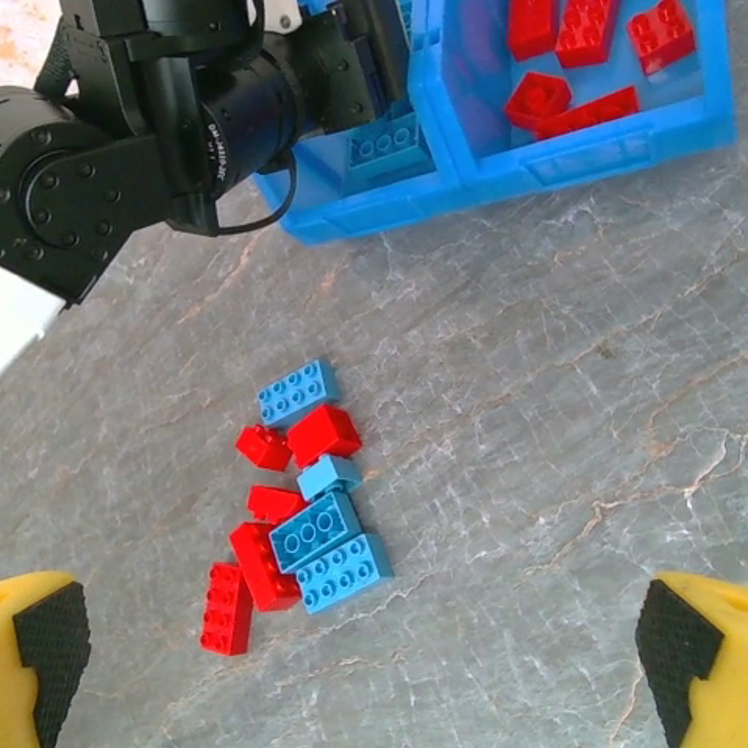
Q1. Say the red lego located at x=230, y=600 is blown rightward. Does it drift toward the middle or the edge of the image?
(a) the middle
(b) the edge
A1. a

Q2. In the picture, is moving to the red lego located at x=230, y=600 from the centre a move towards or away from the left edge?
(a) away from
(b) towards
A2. b

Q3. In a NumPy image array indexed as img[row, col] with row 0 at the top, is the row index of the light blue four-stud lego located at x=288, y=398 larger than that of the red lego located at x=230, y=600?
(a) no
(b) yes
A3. a

